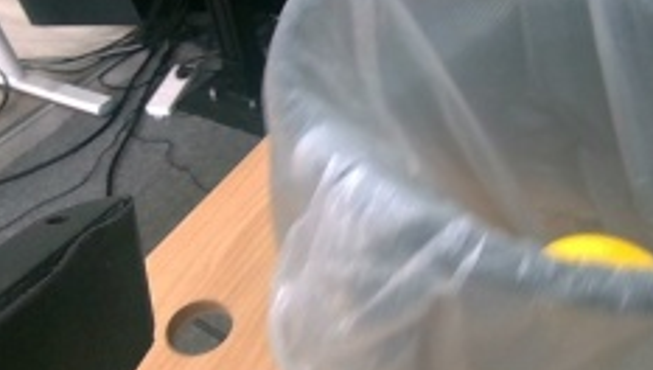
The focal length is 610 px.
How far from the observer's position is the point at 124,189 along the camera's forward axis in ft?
5.164

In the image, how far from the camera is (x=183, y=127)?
1729mm

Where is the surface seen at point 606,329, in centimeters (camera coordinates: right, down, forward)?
(6.6, 3.4, 13.3)

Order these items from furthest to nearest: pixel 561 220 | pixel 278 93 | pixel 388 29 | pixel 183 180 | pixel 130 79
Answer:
pixel 130 79 → pixel 183 180 → pixel 561 220 → pixel 388 29 → pixel 278 93

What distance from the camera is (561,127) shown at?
34.5cm

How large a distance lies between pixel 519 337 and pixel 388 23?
172mm

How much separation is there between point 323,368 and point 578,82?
22.9 cm

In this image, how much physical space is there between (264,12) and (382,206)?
165.1cm

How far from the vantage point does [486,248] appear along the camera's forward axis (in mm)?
137

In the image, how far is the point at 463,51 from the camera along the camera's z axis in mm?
311

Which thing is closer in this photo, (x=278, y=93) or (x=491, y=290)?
(x=491, y=290)

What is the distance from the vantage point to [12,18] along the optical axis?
7.522ft

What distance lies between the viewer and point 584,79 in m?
0.318

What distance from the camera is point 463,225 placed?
142 millimetres

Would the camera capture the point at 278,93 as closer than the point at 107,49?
Yes

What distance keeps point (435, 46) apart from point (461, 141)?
0.174 feet

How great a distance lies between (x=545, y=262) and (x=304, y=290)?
0.226 feet

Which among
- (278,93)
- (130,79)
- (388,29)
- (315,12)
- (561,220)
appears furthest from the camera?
(130,79)

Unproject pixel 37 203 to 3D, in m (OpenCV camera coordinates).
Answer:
(-0.689, 0.048, 1.575)

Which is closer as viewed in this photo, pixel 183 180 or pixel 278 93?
pixel 278 93

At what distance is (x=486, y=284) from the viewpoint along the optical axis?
13.7 cm

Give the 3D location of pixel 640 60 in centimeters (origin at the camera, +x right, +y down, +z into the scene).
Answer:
(15.9, -6.4, 29.4)

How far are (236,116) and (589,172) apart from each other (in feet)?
4.701
